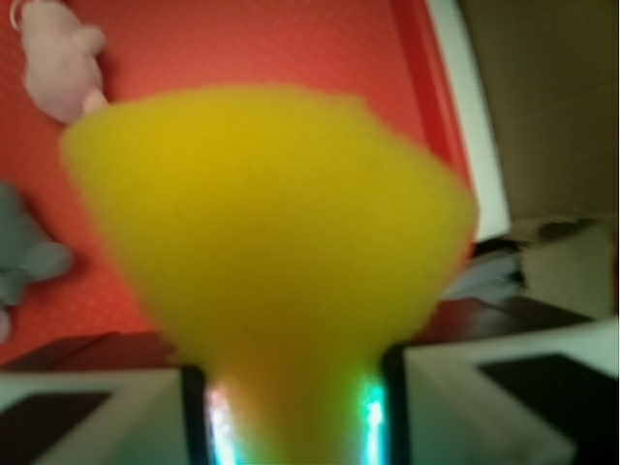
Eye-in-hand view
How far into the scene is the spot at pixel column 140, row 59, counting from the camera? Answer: 171 millimetres
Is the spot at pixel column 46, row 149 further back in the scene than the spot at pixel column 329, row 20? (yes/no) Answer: no
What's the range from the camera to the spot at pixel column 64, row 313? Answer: 168 millimetres
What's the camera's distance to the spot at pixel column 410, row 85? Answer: 202 millimetres
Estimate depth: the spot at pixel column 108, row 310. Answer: 172 millimetres
